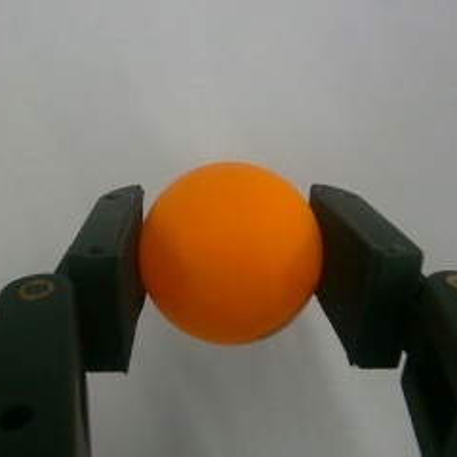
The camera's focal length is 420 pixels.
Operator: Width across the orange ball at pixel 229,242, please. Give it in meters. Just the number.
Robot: 0.041
